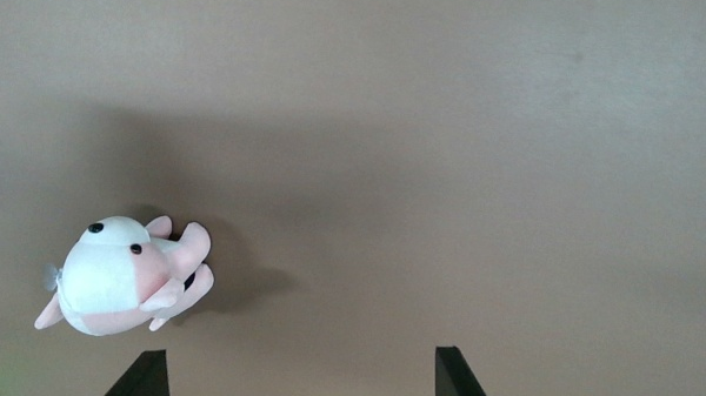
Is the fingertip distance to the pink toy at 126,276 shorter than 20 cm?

No

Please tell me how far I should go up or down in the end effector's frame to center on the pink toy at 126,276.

Down 5.2 cm

